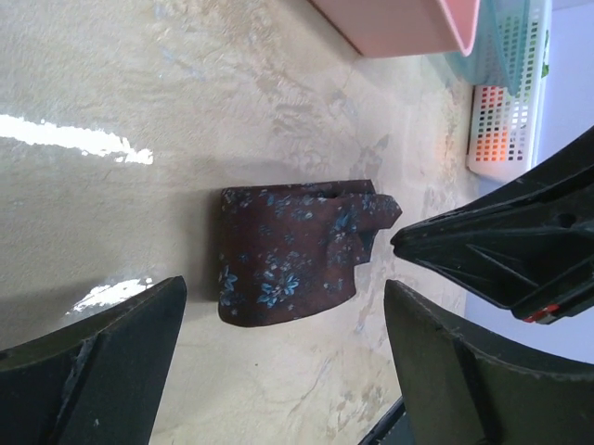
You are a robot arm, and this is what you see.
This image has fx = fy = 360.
> How far do I shift left or right to line up with the pink tray at (384, 28) in inches? Roughly is fine.
It comes to 3 inches right.
> Is the gripper going to be short of the pink tray at (384, 28) even after moving 16 inches in the direction it points? Return a boolean.
false
> After going 0.6 inches forward, am I still short of the patterned fabric at (293, 243)? Return a boolean.
true
